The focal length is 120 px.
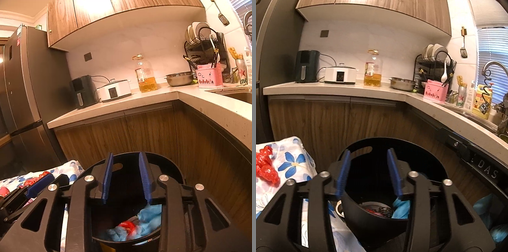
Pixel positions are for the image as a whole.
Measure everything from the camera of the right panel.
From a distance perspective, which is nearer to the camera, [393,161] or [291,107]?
[393,161]

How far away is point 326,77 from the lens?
82.1 centimetres

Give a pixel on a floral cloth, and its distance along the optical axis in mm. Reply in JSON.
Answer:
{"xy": [293, 161], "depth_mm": 253}

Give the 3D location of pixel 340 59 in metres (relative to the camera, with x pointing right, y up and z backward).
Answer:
(-0.413, 0.676, -1.014)

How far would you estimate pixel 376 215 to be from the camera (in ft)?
0.38

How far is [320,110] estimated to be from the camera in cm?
65.5

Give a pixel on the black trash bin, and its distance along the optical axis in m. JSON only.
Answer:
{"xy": [409, 143], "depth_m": 0.311}

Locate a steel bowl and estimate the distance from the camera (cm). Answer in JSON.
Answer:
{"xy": [402, 83], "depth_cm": 104.1}

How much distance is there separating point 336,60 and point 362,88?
2.158 feet

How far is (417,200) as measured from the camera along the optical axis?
5.7cm

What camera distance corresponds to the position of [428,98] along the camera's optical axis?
739 mm

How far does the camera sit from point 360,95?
669 mm

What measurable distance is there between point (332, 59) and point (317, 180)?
1251 millimetres

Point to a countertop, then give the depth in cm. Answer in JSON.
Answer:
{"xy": [336, 88], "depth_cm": 61.8}

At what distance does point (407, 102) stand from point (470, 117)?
0.49 metres

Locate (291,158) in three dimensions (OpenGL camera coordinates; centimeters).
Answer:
(-25.9, -9.7, -26.0)

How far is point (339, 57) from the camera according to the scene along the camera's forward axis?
1.00 m

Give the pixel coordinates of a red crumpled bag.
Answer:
(257, 164)

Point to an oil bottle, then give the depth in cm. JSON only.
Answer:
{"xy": [373, 70], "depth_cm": 94.6}

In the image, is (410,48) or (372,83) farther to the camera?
(410,48)

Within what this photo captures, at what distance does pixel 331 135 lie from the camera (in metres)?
0.74

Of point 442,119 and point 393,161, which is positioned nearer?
point 393,161

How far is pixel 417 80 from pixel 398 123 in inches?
29.41
